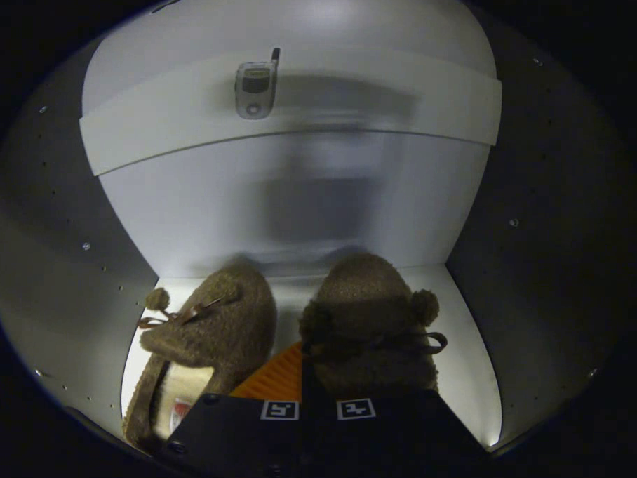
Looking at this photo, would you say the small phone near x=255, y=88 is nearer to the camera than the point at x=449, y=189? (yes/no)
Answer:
Yes.
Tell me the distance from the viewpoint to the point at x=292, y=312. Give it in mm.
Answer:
202
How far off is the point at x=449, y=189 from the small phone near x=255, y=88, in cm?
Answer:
16.7
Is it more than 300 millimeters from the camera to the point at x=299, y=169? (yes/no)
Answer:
No.
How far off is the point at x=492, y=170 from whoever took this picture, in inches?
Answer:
5.5
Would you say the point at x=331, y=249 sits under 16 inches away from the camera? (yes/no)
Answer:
Yes.
